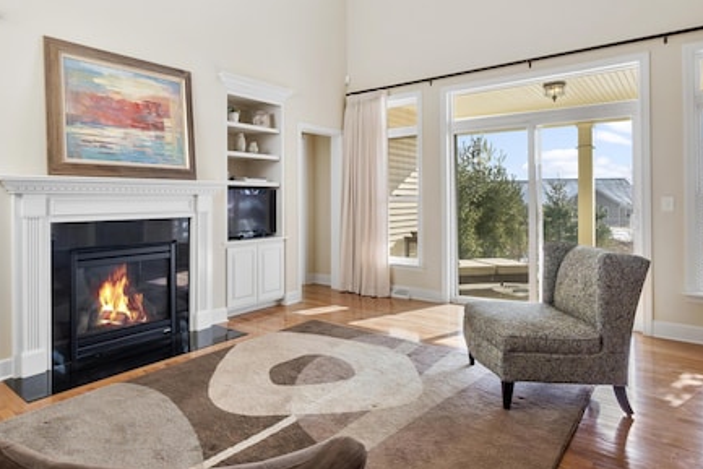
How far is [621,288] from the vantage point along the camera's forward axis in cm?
278

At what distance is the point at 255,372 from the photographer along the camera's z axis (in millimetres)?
3223

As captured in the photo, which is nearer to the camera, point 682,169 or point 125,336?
point 125,336

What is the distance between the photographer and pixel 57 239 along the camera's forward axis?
10.2ft

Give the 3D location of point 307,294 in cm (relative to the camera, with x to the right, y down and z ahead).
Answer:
(-58, 75, 584)

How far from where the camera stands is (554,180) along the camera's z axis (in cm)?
505

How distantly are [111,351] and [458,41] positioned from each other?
474 centimetres

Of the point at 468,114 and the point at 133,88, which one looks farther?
the point at 468,114

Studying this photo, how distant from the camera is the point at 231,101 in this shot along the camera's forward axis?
4.91 metres

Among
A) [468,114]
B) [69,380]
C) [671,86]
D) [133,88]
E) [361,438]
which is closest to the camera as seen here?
[361,438]

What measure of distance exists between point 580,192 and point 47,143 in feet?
15.9

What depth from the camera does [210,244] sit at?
14.0 ft

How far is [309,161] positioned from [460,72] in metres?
2.36

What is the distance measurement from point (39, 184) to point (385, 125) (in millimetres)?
3934

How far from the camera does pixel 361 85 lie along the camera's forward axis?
5.99 m

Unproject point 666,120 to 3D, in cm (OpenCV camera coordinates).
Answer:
(273, -102, 438)

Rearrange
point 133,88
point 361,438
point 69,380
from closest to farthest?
point 361,438, point 69,380, point 133,88

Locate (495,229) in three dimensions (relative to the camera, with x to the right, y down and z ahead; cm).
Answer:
(157, -7, 540)

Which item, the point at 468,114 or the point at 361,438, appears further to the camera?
the point at 468,114

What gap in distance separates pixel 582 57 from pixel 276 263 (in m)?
3.71

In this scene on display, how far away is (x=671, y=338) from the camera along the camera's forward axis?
4.50 m

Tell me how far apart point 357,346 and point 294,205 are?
2.08 meters

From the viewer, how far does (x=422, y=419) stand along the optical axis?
2.69 metres
